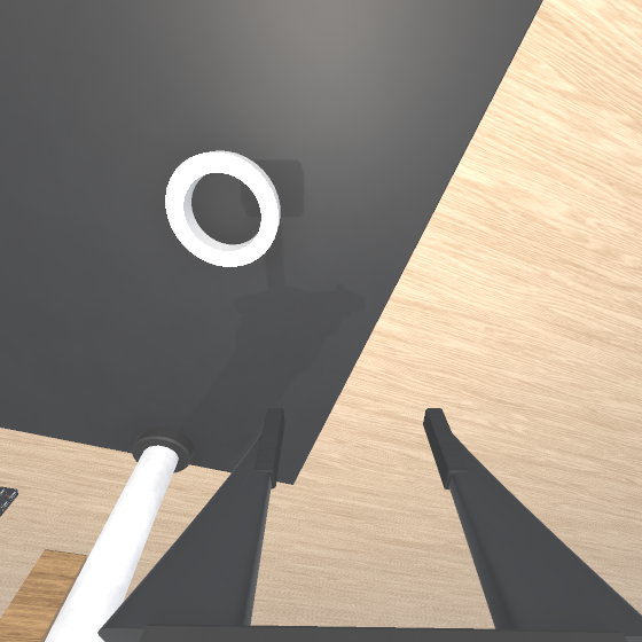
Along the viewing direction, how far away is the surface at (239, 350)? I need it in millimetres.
433 mm
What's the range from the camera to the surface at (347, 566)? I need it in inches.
85 in
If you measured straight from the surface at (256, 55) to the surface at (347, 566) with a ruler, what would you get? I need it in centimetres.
268 cm
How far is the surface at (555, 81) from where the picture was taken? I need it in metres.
0.85 m
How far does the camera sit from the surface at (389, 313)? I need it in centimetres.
119 cm
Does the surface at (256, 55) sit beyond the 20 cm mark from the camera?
yes
